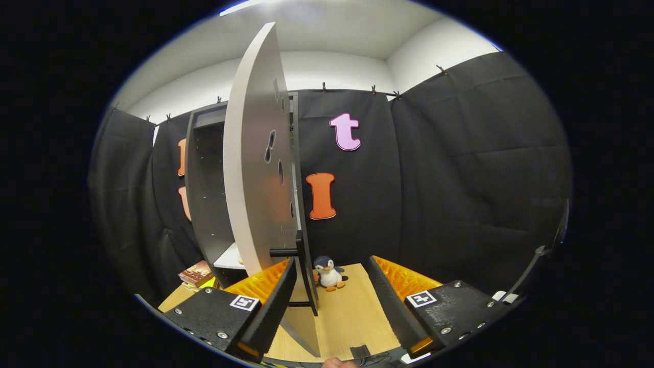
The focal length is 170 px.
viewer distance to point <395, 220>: 101.1 centimetres
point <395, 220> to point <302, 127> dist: 88.3 centimetres
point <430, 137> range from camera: 79.9 centimetres
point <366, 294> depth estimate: 63.8 centimetres
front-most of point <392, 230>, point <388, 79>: Point <392, 230>
